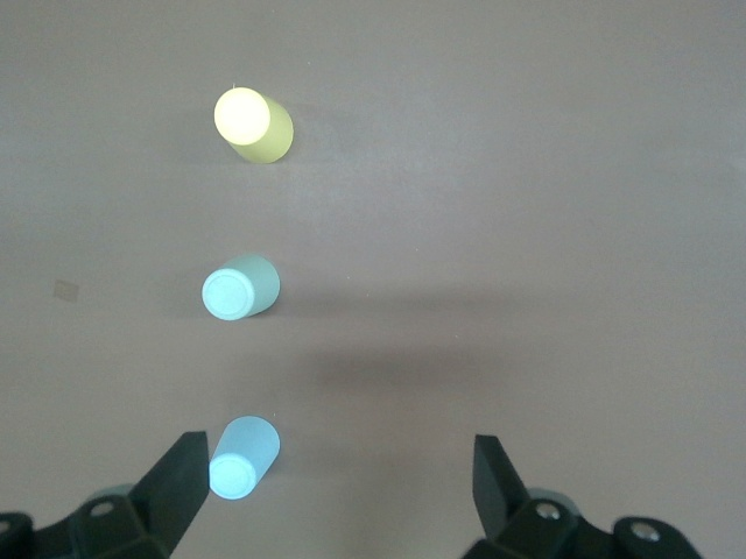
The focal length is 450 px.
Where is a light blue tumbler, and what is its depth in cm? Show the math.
Position in the image: (247, 451)
Endpoints: (223, 497), (262, 419)
Size in pixels = √((262 - 223)² + (497 - 419)²) = 87 px
Actual size ≈ 10.1 cm
Distance = focal length × actual size / size in pixels = 450 × 10.1 / 87 = 52.2 cm
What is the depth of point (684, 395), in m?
0.58
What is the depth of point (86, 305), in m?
0.56
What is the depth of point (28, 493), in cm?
59.8
